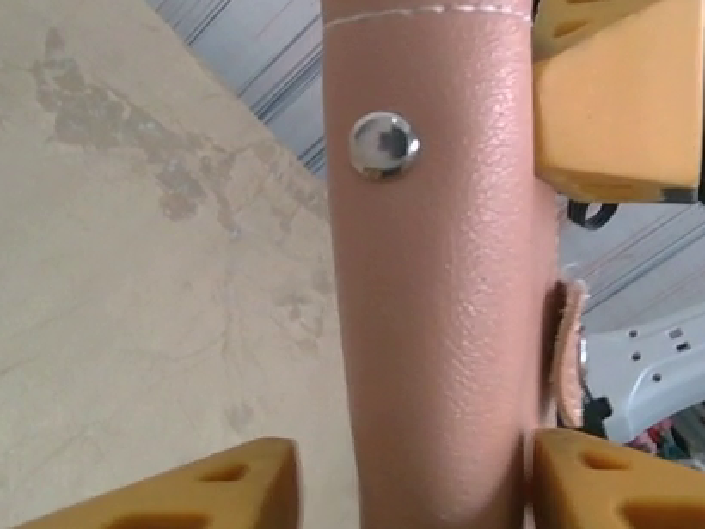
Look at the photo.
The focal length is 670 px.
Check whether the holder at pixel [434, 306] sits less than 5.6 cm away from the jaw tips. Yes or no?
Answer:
yes
